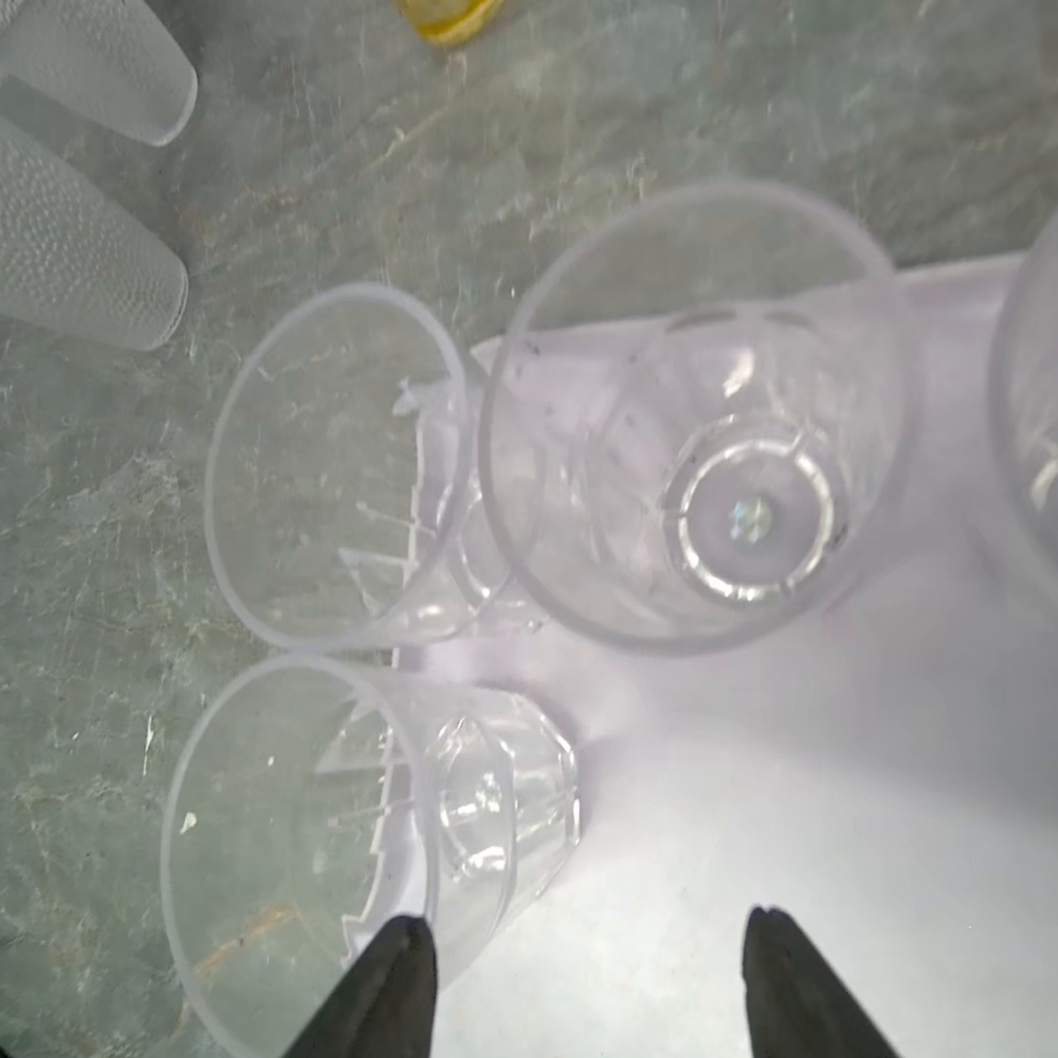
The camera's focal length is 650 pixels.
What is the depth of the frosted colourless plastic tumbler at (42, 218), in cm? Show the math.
Actual size ~ 6.9 cm
Edges: (6, 313), (65, 162)
Size in pixels = sqrt((65 - 6)**2 + (313 - 162)**2) = 162 px
Depth = focal length * actual size / size in pixels = 650 * 6.9 / 162 = 27.7 cm
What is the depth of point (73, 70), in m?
0.323
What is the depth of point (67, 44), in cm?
31.4
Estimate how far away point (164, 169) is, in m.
0.374
